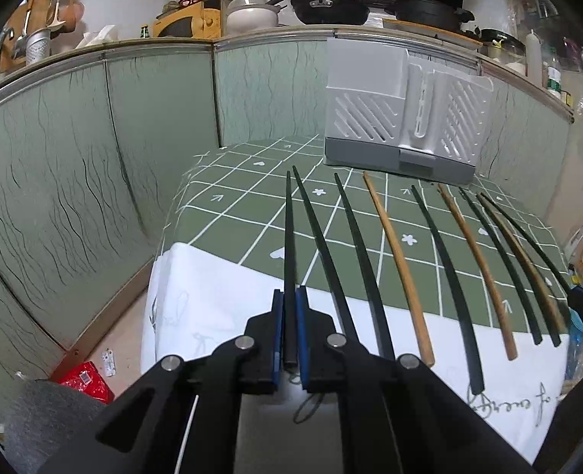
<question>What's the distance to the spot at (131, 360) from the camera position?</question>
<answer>48.4 centimeters</answer>
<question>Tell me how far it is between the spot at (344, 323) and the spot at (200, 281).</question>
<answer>9.8 centimeters</answer>
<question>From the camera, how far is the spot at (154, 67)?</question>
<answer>46.4 centimeters</answer>
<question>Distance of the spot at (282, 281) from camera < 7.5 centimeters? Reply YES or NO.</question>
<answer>NO</answer>
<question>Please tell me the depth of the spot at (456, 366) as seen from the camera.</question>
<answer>9.6 centimeters</answer>
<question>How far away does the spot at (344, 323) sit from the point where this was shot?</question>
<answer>12.7 centimeters</answer>
